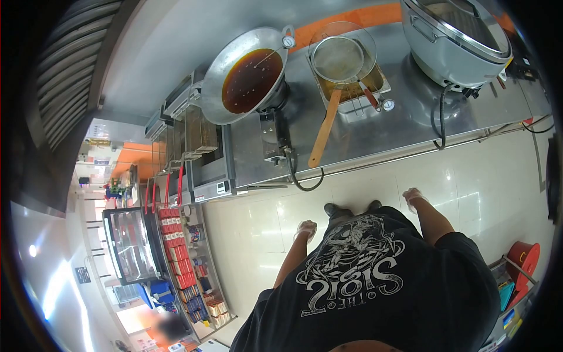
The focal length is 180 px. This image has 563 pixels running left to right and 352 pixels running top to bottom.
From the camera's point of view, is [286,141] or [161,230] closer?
[286,141]

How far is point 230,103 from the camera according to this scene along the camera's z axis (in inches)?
31.26

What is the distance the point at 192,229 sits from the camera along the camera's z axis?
219.3 cm

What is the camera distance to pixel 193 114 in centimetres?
113.3

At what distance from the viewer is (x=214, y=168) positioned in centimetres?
122.3

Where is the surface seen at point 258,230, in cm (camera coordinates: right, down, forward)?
(-32.5, 62.6, 210.1)

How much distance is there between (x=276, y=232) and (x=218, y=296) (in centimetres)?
147.6

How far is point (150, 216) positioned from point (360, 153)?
2.114m

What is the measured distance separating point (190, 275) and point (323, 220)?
5.674 feet

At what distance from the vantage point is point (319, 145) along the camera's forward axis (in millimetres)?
567

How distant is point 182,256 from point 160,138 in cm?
140.4

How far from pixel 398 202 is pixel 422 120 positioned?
78.2cm

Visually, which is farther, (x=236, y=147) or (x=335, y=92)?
(x=236, y=147)

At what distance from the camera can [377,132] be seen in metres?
0.808

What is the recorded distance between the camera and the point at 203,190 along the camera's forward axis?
4.004ft

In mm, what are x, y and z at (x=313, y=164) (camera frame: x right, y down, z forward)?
(87, -45, 553)

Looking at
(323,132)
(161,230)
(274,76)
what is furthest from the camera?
(161,230)

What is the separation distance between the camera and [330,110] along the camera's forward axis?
58.7 cm

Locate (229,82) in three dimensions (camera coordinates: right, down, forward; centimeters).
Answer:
(-29.2, -50.3, 80.5)

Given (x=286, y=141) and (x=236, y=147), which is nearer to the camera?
(x=286, y=141)

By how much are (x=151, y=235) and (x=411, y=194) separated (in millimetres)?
2334

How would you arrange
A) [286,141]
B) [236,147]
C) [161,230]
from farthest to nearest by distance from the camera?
[161,230] > [236,147] > [286,141]

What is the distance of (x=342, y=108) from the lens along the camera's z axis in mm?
748
